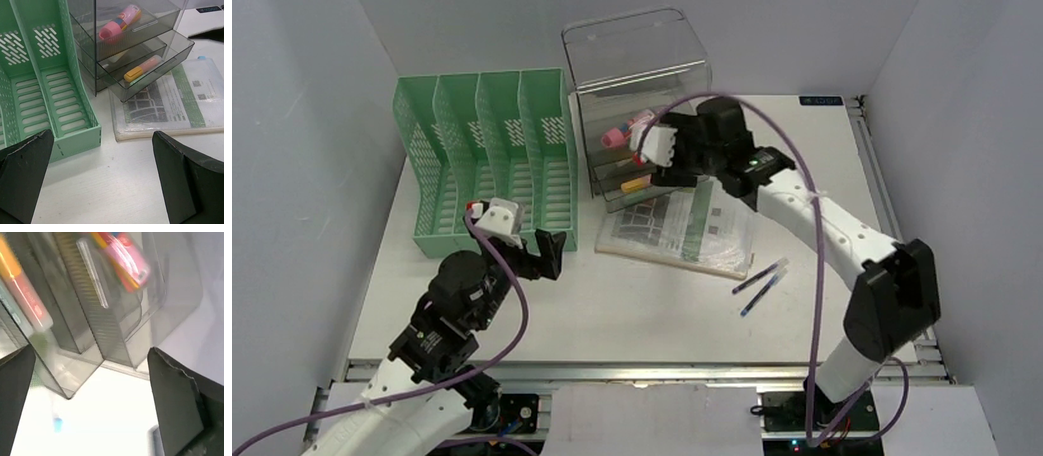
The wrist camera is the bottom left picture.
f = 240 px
Is the highlighter at x=17, y=281 leftwards compared to the claw? Return JSON. -> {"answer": true}
Teleop check — nudging the hand 210 millimeters forward, would it still be short of the highlighter at x=17, y=281? Return JSON. -> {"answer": false}
